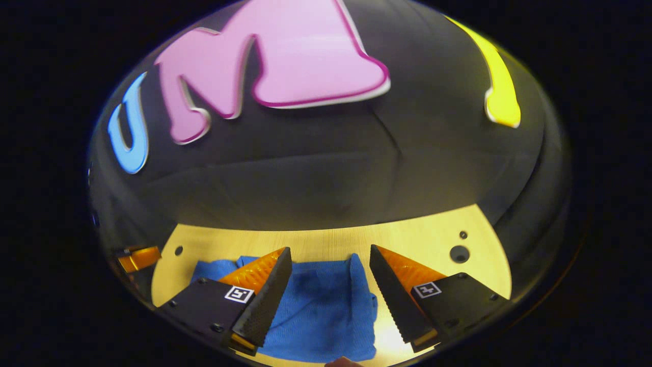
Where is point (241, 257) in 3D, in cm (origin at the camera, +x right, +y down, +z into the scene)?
(-21.9, 20.1, 33.8)

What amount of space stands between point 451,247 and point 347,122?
373mm

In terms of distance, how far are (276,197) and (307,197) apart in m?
0.06

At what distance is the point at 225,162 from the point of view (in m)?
0.24

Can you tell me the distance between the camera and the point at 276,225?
0.39 meters

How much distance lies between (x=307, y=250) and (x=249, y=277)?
0.28 metres

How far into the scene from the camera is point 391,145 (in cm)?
21.9

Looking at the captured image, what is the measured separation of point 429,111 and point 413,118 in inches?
1.17

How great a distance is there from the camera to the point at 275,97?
0.17m

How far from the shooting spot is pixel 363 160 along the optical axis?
0.24m

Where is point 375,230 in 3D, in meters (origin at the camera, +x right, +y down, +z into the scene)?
(0.117, 0.117, 0.367)

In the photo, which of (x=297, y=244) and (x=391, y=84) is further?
(x=297, y=244)

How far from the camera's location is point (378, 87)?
154mm

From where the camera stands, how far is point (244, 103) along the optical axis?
16.9cm

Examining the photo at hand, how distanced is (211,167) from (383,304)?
437mm

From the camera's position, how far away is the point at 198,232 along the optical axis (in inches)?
17.08

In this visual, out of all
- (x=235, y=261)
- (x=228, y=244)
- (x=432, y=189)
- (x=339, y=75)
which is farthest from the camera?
(x=228, y=244)

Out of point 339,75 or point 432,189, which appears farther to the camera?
point 432,189

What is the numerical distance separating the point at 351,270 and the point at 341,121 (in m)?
0.30

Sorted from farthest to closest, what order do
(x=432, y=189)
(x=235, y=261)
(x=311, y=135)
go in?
1. (x=235, y=261)
2. (x=432, y=189)
3. (x=311, y=135)

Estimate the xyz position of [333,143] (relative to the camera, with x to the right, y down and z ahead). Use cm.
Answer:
(1.0, -6.9, 22.1)

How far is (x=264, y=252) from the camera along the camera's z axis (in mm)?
361

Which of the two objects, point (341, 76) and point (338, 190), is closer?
point (341, 76)
